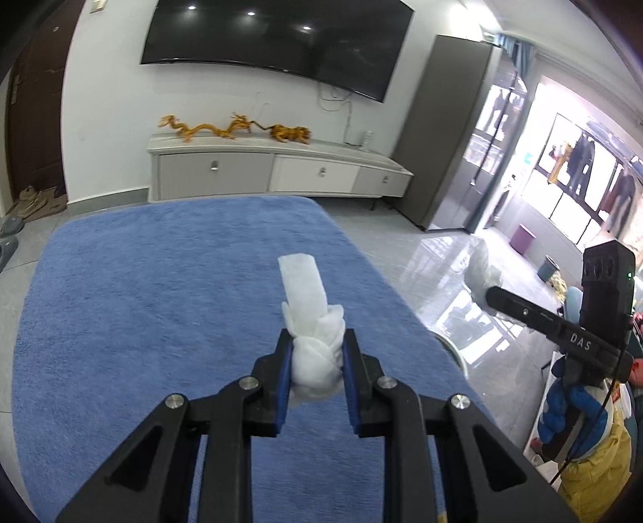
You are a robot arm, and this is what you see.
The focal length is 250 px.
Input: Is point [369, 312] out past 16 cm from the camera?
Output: yes
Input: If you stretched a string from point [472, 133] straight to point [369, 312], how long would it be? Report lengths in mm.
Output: roughly 1740 mm
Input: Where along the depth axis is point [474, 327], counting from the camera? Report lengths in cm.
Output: I'd say 115.8 cm.
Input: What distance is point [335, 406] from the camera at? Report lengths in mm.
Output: Point [335, 406] sits about 224 mm away.
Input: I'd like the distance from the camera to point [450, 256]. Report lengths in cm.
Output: That's 172.3 cm.
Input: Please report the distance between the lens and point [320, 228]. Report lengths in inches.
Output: The camera is 18.6 in from point [320, 228].
